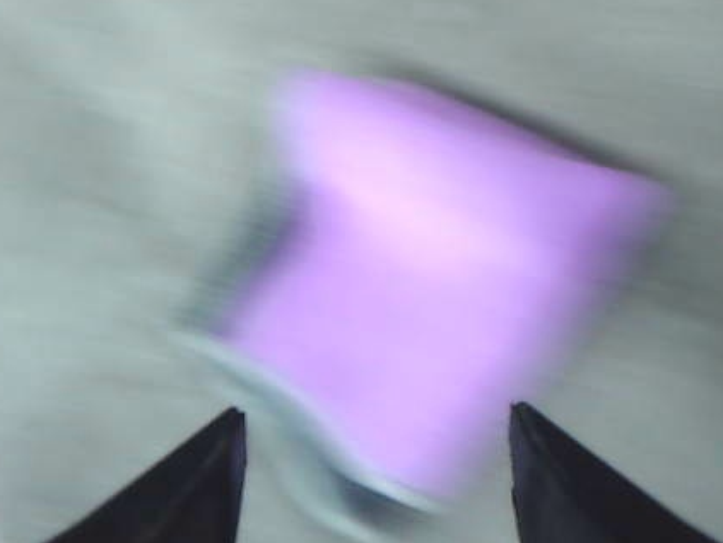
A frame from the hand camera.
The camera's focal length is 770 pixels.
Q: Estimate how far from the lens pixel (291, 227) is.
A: 0.273 m
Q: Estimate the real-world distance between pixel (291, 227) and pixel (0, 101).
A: 0.212 m
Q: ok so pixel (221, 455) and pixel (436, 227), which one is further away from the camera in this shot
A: pixel (436, 227)
